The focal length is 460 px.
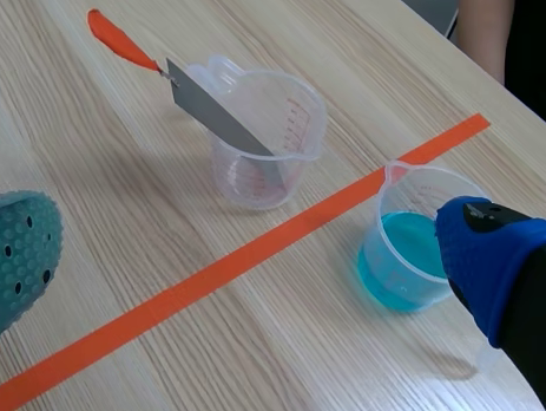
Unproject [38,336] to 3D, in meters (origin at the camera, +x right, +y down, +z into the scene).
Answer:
(-0.164, 0.091, 0.328)

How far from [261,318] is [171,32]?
33.0 centimetres

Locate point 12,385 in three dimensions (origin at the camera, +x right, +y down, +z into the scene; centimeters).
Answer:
(-17.2, 11.9, 30.9)

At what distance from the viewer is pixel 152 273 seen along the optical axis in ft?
1.185

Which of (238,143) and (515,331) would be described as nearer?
(515,331)

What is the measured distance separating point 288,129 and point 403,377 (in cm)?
22.2

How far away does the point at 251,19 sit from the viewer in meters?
0.534

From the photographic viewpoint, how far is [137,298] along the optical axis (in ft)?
1.149

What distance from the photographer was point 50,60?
0.462m

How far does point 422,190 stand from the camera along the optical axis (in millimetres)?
353

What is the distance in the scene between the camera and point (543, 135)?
496 millimetres

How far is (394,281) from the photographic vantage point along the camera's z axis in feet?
1.063

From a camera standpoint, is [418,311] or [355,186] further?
[355,186]

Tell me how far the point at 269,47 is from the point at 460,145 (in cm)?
23.3

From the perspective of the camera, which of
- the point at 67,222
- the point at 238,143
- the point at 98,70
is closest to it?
the point at 238,143

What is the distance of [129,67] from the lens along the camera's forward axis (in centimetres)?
47.0

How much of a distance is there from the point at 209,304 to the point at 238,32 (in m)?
0.316

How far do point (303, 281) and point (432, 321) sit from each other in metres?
0.109

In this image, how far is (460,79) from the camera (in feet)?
1.730

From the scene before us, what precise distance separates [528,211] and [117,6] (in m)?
0.487

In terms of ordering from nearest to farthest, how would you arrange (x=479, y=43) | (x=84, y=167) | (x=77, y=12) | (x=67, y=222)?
(x=67, y=222)
(x=84, y=167)
(x=77, y=12)
(x=479, y=43)

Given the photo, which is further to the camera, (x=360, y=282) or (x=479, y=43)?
(x=479, y=43)

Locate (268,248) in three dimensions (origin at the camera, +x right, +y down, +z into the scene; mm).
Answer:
(-4, 36, 384)
